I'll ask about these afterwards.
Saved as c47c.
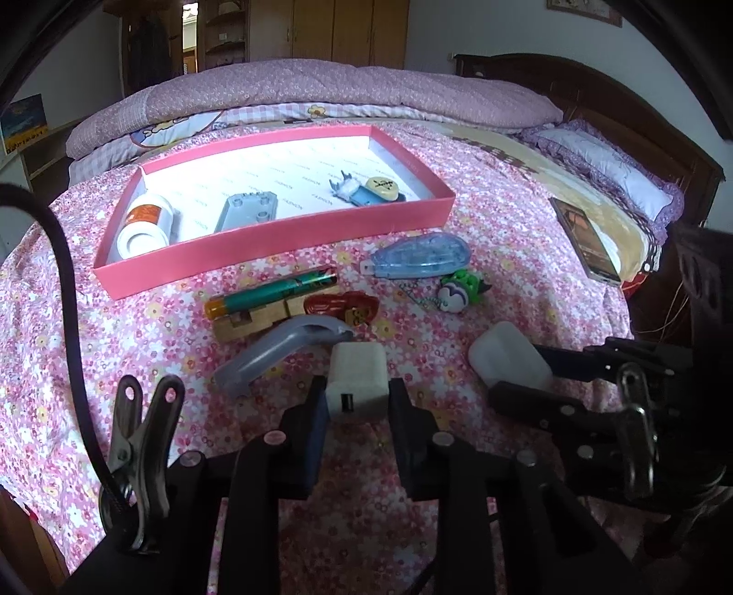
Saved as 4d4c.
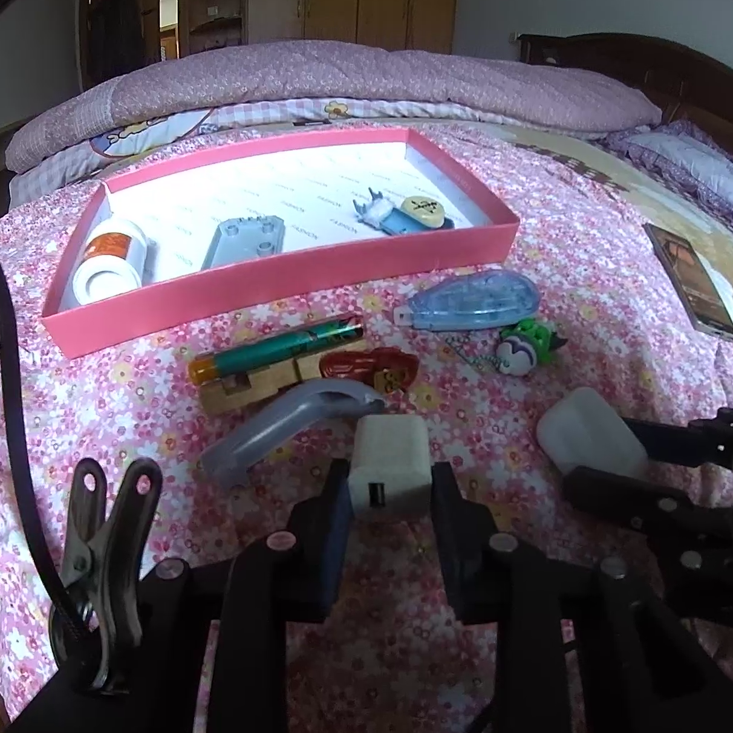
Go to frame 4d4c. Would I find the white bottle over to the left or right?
Left
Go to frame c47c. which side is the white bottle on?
Left
